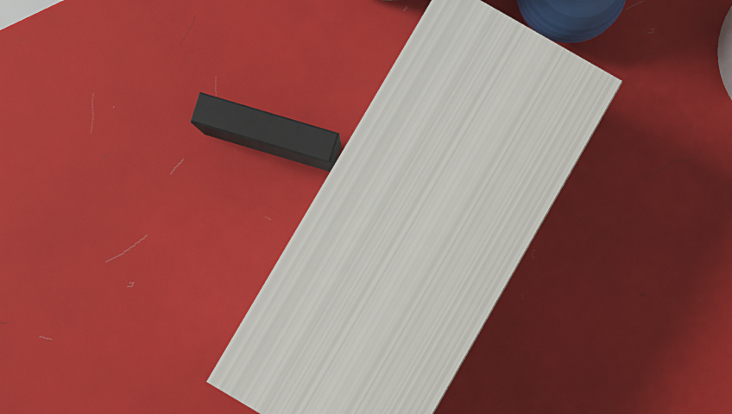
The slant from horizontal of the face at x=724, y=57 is 87 deg.
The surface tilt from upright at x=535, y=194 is 90 deg.
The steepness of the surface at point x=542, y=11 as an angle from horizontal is 62 deg.
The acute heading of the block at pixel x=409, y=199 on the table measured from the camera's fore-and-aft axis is 28 deg.
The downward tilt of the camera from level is 86 deg.
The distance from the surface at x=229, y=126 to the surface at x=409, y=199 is 9 centimeters.
